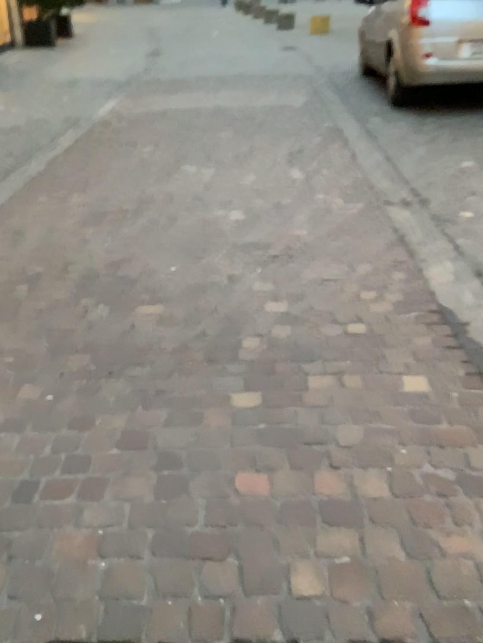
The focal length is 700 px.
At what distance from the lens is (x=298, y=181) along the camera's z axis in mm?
4782

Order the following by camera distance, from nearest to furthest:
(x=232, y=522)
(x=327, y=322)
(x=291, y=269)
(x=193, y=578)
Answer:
(x=193, y=578), (x=232, y=522), (x=327, y=322), (x=291, y=269)

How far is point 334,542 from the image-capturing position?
1.77m

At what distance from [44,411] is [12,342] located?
61 centimetres

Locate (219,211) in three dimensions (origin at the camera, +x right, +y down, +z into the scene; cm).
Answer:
(-14, -69, 432)

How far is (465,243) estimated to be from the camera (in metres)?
3.77

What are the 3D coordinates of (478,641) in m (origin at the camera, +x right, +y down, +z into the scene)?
(0.50, 0.68, 1.52)

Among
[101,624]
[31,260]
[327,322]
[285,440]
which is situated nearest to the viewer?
[101,624]

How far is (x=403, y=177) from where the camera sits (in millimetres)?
4835

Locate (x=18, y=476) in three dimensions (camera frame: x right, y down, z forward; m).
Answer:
(-0.65, 0.46, 2.05)

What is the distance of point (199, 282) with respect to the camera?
3.37 m

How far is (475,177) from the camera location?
4.79m

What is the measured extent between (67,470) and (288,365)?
92 centimetres

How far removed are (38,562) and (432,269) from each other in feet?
7.87

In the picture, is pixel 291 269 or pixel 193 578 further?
pixel 291 269

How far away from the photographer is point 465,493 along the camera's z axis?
194 cm

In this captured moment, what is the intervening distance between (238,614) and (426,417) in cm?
99

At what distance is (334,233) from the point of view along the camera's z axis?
3.97m

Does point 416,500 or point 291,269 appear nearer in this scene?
point 416,500

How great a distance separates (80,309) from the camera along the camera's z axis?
3129 millimetres

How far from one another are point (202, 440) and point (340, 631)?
789 mm

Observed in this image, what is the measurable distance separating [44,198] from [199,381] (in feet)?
9.08

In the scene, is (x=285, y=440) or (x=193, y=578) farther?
(x=285, y=440)
